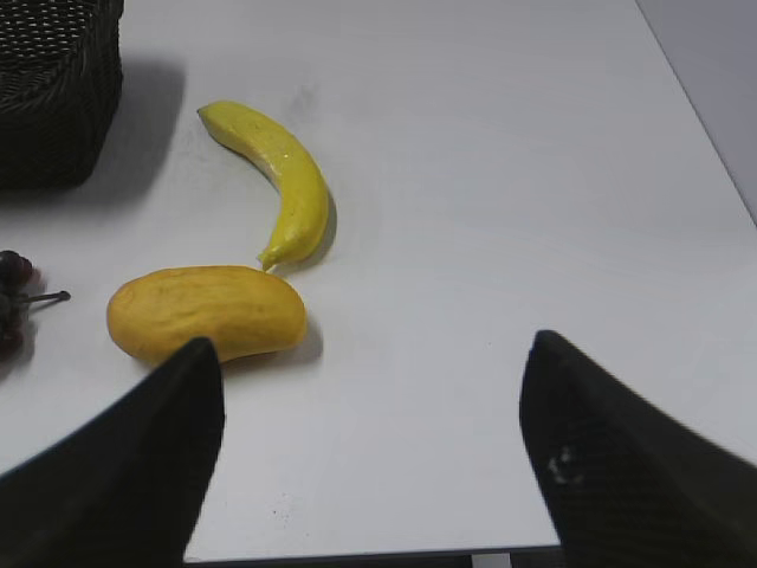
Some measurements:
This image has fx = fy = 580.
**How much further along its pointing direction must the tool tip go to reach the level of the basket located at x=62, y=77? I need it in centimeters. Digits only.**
28.1

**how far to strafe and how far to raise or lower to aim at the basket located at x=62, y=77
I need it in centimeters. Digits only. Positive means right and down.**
(-18.8, -2.8)

